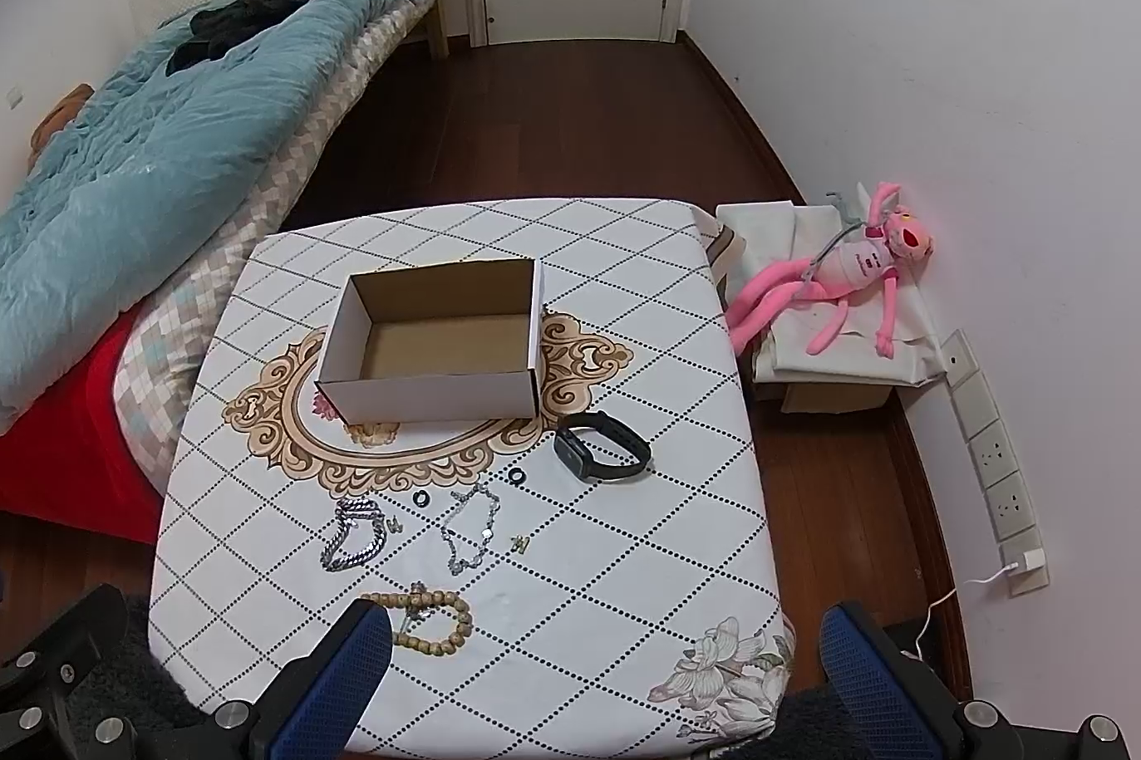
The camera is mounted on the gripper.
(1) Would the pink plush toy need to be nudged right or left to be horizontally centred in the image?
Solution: left
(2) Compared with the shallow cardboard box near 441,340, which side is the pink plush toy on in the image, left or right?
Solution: right
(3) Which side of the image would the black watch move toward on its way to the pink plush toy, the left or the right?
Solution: right
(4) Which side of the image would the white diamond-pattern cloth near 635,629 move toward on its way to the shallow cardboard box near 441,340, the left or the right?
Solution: left
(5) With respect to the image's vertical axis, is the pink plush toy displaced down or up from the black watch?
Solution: up
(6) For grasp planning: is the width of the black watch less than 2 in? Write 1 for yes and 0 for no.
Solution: 0
